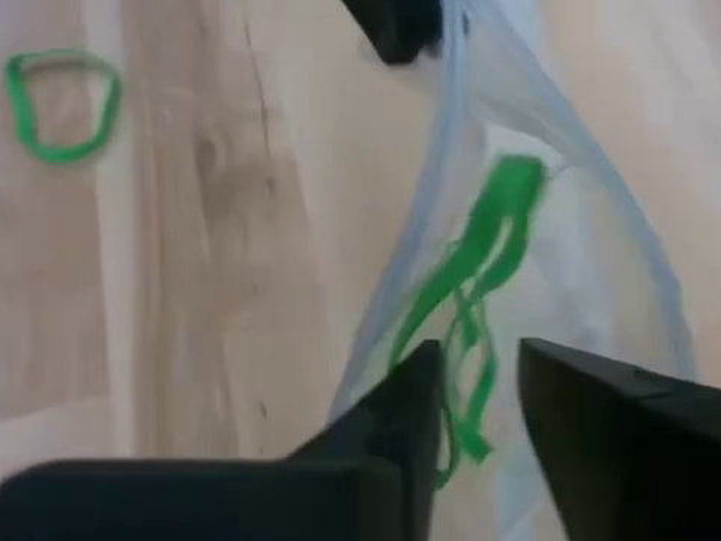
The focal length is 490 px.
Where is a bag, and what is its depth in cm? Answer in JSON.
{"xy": [529, 257], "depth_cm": 21.1}
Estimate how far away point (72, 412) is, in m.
0.183
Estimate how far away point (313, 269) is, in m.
0.205
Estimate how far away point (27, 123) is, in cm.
22.2
